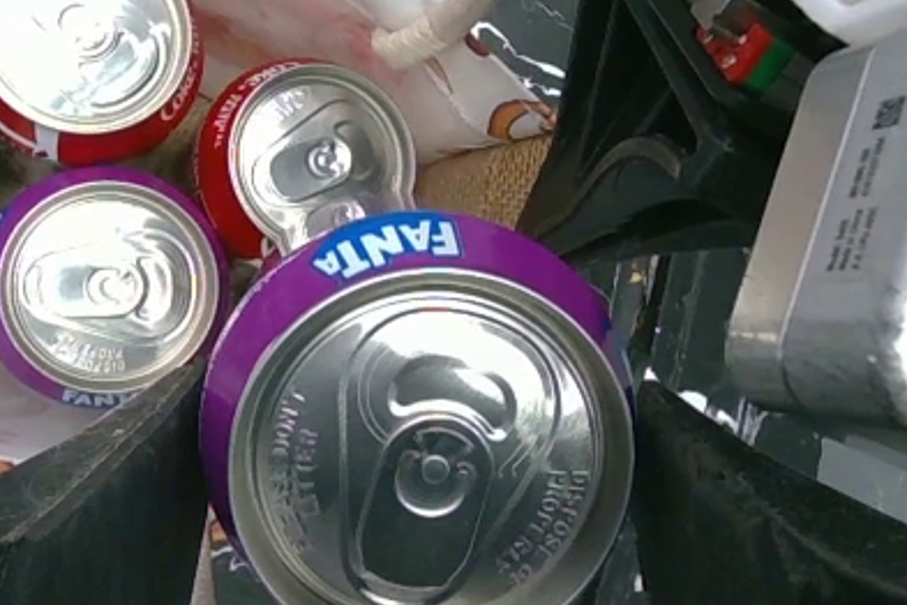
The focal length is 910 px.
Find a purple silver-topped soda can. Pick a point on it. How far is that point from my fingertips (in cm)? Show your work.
Where the fingertips would meet: at (419, 398), depth ≈ 14.9 cm
Purple silver-topped soda can: at (418, 393), depth ≈ 11.6 cm
Forward = object depth - fingertip depth = 11.6 - 14.9 = -3.3 cm
Right of the fingertips ≈ 0.0 cm
Down from the fingertips ≈ -0.5 cm
Distance = √(forward² + right² + down²) = √((-3.3)² + 0.0² + (-0.5)²) = 3.3 cm
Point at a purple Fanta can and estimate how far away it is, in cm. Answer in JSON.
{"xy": [102, 294], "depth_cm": 22.9}
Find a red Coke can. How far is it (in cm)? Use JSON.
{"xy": [70, 28], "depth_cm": 22.5}
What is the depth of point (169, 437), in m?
0.117
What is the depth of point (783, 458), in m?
0.463
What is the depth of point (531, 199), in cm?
23.8
